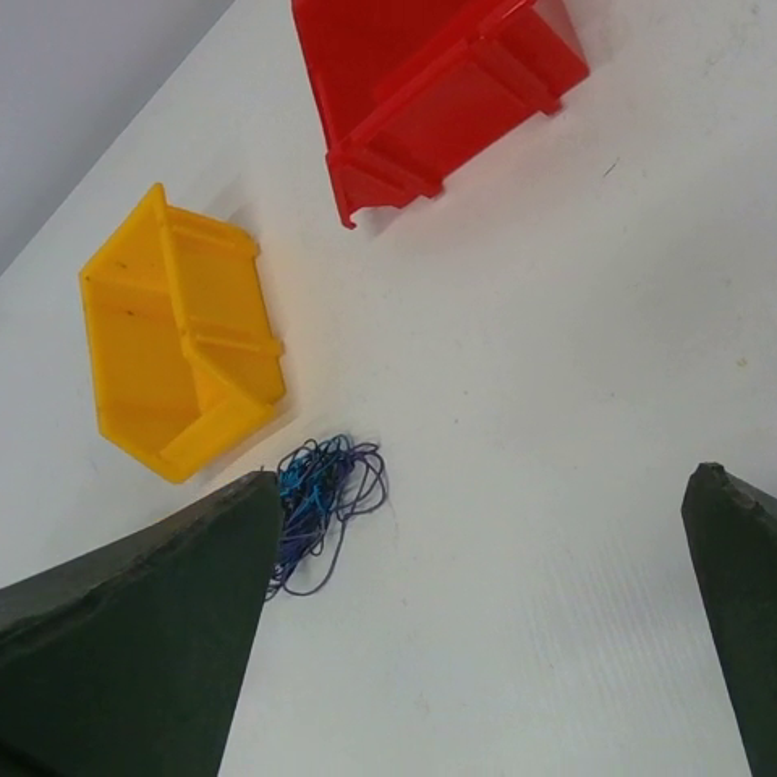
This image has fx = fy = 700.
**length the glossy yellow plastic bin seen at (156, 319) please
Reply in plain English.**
From one end to the other, the glossy yellow plastic bin seen at (156, 319) is roughly 7.6 inches.

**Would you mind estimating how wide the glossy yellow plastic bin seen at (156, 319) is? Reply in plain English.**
The physical width of the glossy yellow plastic bin seen at (156, 319) comes out to 5.4 inches.

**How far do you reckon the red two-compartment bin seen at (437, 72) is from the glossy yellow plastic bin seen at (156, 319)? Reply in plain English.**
As the crow flies, the red two-compartment bin seen at (437, 72) to the glossy yellow plastic bin seen at (156, 319) is 13.4 inches.

